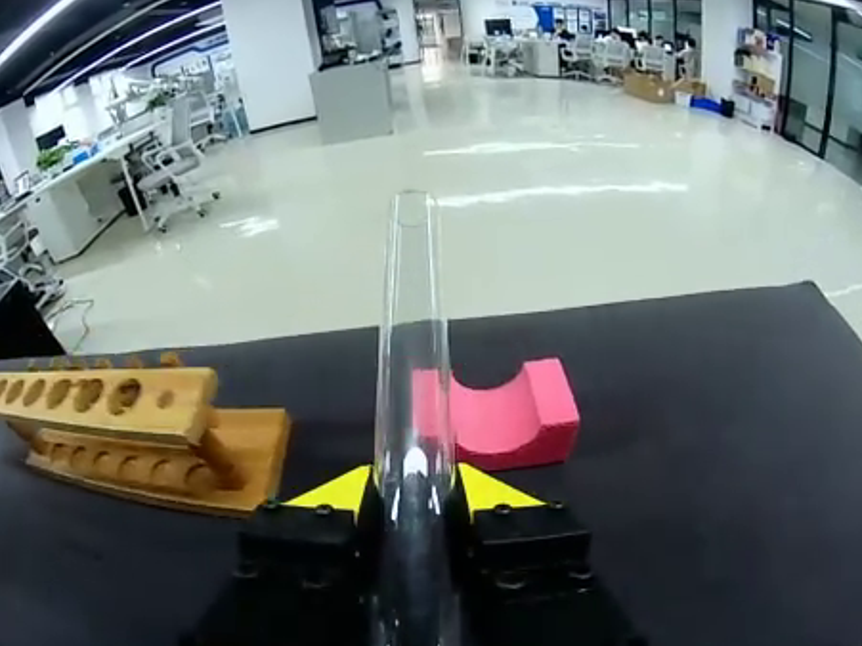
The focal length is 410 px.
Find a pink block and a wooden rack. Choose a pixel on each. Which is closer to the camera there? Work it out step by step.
Pink block: at (509, 419), depth ≈ 19.5 cm
Wooden rack: at (129, 423), depth ≈ 13.2 cm
Comparison: 13.2 < 19.5
Answer: wooden rack
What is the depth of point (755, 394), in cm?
20.7
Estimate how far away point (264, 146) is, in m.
3.903
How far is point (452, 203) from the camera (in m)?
2.317
